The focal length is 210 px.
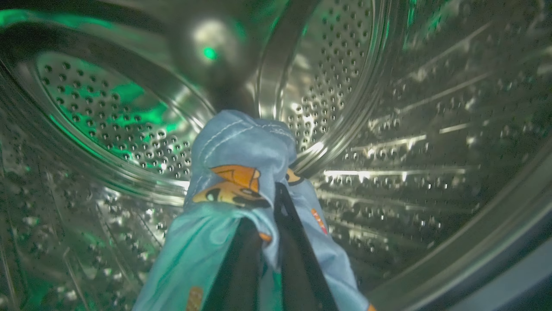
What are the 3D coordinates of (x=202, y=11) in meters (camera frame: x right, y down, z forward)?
(-0.087, -0.185, 0.246)

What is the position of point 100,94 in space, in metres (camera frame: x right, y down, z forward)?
(-0.236, -0.097, 0.276)

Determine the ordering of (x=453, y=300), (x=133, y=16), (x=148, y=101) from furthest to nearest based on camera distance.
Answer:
(x=148, y=101) > (x=133, y=16) > (x=453, y=300)

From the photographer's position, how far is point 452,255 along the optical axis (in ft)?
0.40

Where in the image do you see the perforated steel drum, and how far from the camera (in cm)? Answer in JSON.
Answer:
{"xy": [388, 130], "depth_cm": 30.1}

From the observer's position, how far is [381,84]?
321 mm

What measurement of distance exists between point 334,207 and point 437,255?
0.612 feet

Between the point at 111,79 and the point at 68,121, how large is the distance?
82 millimetres

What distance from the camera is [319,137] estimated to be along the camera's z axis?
1.200 feet

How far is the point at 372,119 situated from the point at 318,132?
8.7 cm

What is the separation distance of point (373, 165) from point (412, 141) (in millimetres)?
57

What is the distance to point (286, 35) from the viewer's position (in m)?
0.29

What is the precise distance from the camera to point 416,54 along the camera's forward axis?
0.27 meters

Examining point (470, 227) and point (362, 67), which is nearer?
point (470, 227)

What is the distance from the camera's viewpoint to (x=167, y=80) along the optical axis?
290 millimetres

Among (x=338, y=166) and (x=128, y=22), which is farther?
(x=338, y=166)

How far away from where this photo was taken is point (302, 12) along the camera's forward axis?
10.89 inches

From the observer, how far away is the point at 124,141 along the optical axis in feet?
1.01
